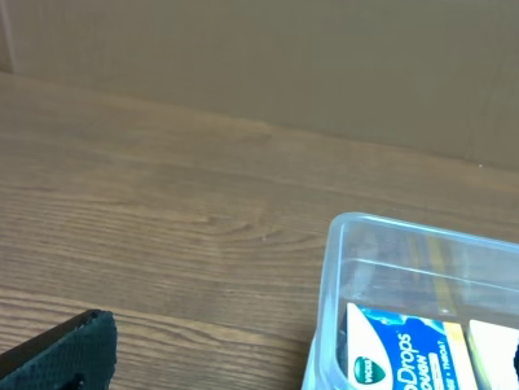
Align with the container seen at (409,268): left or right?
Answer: right
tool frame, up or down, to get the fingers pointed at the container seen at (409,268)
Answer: down
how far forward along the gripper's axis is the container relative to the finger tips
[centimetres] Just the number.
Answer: 16
